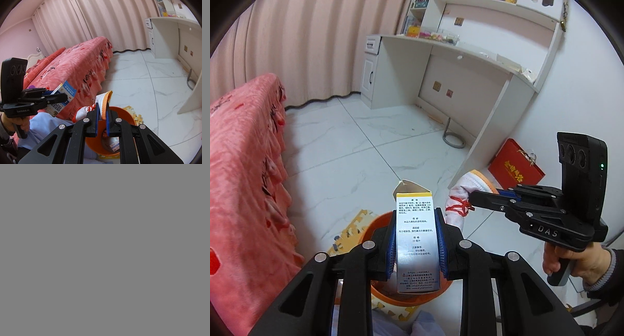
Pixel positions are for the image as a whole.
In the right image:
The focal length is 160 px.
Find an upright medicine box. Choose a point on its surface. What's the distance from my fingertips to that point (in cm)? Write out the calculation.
Where the fingertips would meet: at (414, 219), depth ≈ 13.1 cm
Upright medicine box: at (417, 240), depth ≈ 9.0 cm
Ahead = object depth - fingertip depth = 9.0 - 13.1 = -4.1 cm
Right of the fingertips ≈ 0.1 cm
Down from the fingertips ≈ 0.3 cm
Total distance = sqrt(ahead^2 + right^2 + down^2) = sqrt((-4.1)^2 + 0.1^2 + 0.3^2) = 4.1 cm
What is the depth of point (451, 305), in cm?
51.5
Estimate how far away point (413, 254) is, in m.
0.09
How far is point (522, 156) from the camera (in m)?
0.88
